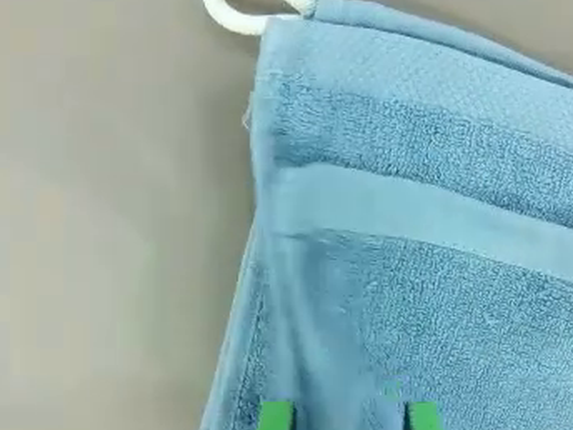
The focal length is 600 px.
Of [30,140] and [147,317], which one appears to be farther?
[147,317]

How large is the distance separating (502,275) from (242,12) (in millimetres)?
112

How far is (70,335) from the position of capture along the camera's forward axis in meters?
0.209

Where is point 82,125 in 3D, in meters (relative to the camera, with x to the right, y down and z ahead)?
(-0.065, -0.028, 0.183)

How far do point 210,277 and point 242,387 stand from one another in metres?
0.040

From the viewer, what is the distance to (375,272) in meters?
0.178

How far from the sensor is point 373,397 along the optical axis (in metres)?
0.186

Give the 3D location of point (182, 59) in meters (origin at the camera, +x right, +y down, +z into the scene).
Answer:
(-0.032, -0.047, 0.178)

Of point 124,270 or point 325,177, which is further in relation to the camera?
point 124,270

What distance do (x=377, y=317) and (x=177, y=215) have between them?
0.072 m

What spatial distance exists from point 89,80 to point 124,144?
23mm

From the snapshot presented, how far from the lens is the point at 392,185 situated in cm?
17.7

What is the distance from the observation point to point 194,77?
180 millimetres

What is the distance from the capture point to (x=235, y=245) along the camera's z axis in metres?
0.200

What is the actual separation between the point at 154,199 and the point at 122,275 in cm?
3.0

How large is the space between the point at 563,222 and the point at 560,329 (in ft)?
0.115

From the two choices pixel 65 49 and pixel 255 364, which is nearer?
pixel 65 49

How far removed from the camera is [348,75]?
6.71 inches

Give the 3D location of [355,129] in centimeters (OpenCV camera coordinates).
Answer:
(2.0, -2.5, 17.4)

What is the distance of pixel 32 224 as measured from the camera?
0.634ft

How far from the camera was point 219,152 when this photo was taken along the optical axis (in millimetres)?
189
